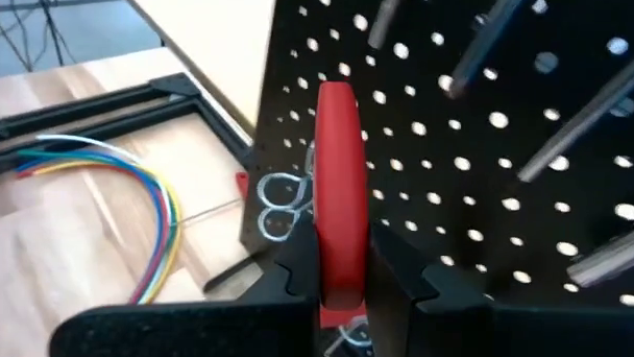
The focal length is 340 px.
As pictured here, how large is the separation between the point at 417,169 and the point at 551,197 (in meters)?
0.06

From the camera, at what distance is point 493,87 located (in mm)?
126

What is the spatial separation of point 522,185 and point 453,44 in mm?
62

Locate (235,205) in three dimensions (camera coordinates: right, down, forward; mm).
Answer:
(-109, 35, 451)

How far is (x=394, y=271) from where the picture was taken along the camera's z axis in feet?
0.23

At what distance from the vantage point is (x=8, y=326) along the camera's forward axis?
30.7cm

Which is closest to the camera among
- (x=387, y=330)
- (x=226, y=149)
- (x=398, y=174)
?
(x=387, y=330)

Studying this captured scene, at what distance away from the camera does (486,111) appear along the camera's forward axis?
131 millimetres

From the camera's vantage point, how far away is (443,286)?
0.208ft

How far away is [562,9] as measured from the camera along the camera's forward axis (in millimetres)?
102

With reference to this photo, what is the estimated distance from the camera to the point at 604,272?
4.31 inches

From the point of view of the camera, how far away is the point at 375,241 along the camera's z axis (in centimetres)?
8.7

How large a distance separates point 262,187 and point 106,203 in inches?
9.62

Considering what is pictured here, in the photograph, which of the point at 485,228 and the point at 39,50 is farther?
the point at 39,50

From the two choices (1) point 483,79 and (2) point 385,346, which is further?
(1) point 483,79

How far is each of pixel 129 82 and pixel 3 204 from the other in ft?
0.83

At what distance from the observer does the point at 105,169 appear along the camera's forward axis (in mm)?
436

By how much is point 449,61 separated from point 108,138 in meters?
0.47

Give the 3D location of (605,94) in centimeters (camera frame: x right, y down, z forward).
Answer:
(8.2, -2.4, 9.6)

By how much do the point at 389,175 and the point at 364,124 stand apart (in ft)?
0.10

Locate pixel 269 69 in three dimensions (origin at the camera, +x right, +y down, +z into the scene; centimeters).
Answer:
(-3.1, -7.1, 21.9)

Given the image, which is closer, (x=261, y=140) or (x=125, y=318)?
(x=125, y=318)

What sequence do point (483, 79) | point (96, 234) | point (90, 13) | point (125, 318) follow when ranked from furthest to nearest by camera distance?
point (90, 13)
point (96, 234)
point (483, 79)
point (125, 318)
